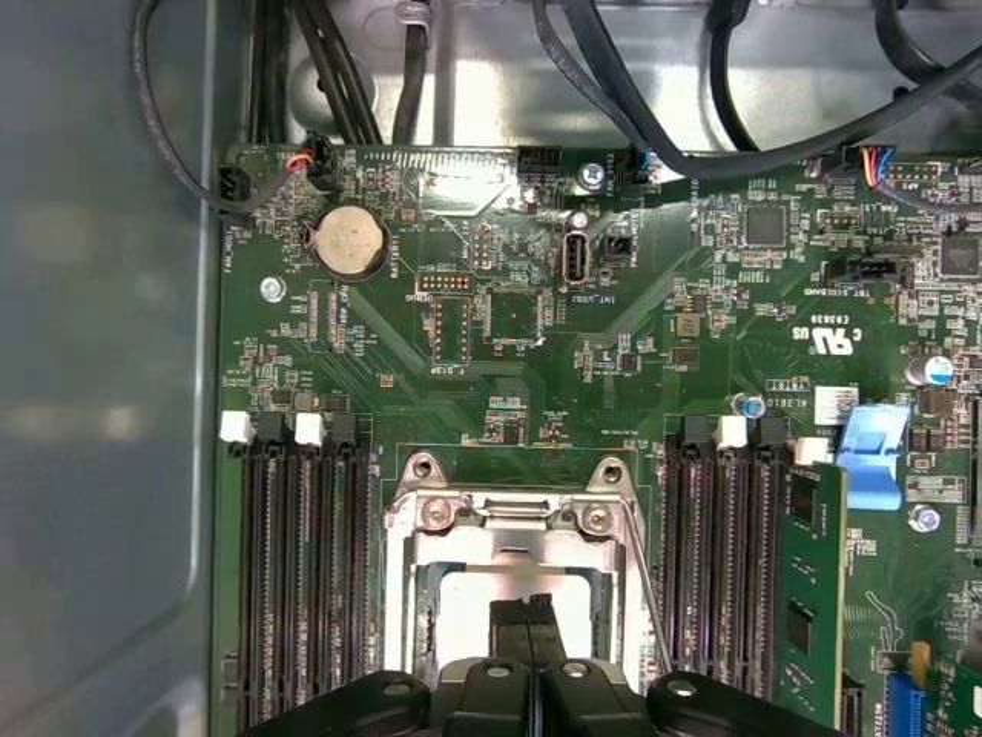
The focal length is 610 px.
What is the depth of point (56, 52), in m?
0.118
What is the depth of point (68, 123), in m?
0.122
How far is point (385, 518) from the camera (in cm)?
17.7
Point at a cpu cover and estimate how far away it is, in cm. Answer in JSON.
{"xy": [516, 530], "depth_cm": 17.4}
